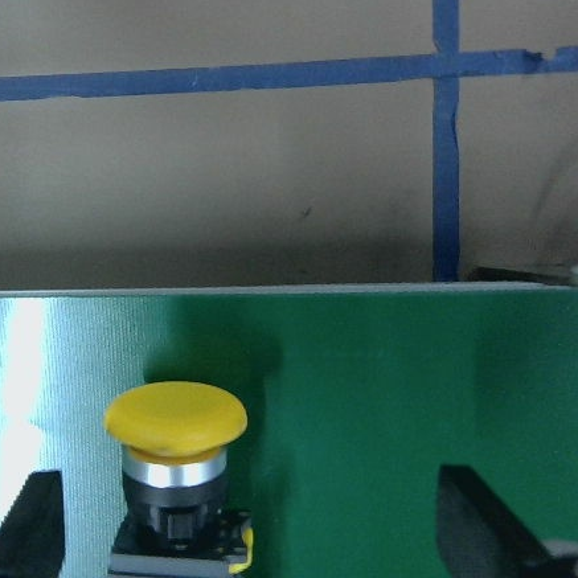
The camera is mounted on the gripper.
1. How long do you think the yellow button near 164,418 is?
Approximately 0.040 m.
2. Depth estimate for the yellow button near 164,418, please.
Approximately 0.166 m.
